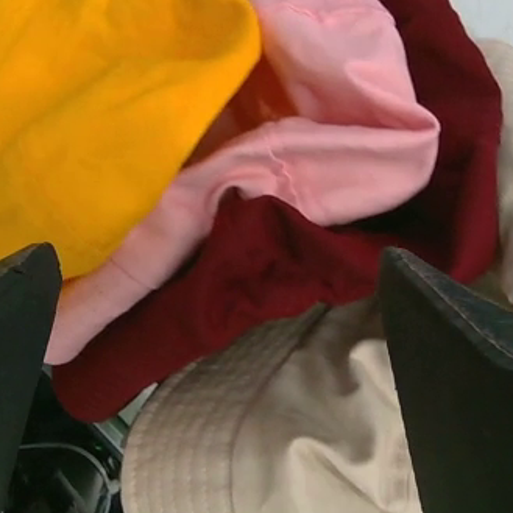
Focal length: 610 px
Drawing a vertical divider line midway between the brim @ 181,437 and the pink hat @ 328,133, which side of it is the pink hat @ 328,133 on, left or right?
Right
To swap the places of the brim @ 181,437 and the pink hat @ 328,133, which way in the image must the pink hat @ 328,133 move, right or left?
Left
